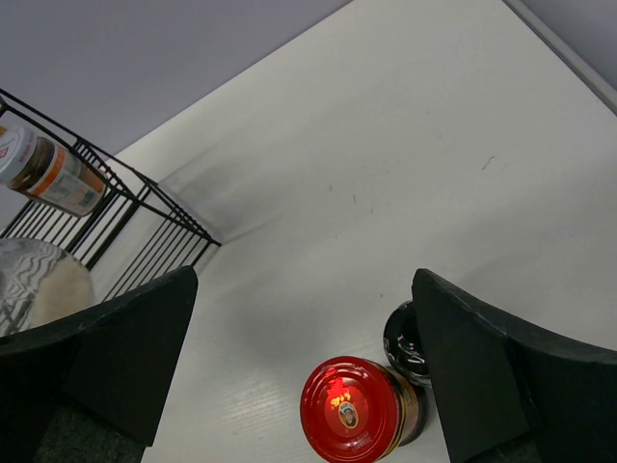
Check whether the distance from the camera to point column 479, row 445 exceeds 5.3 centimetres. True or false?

true

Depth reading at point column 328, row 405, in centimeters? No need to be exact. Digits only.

24

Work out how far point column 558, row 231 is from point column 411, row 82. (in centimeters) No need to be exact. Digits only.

25

